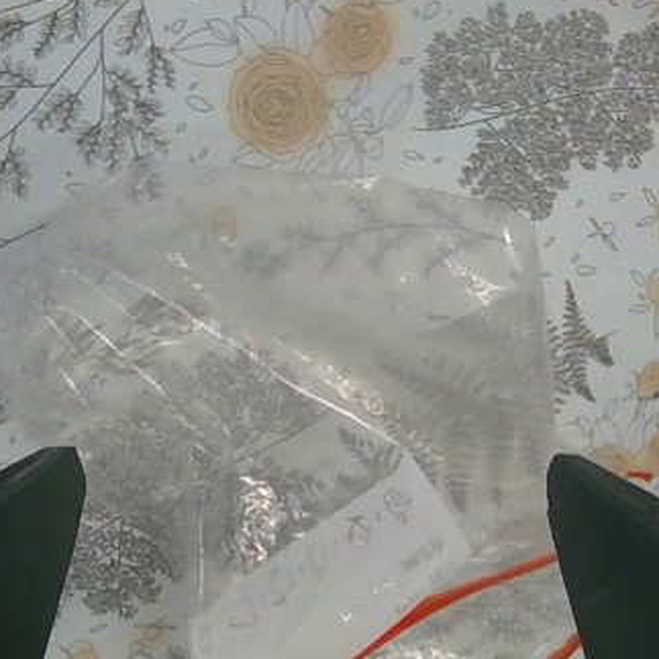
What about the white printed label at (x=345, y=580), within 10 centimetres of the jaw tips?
No.

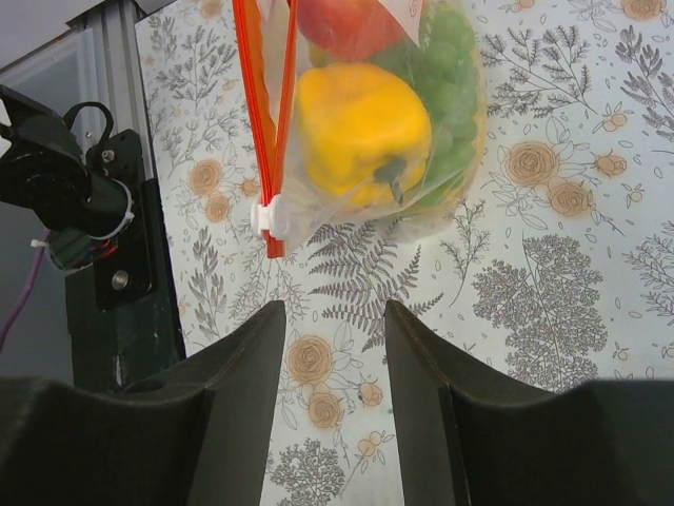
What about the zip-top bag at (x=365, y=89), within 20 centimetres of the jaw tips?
Yes.

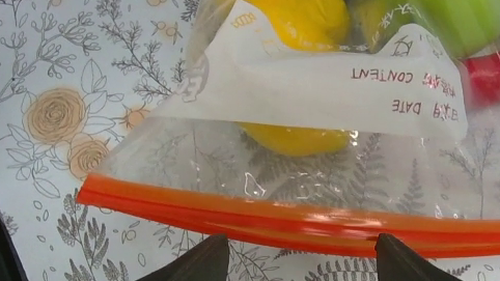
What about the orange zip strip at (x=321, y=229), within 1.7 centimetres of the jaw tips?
No.

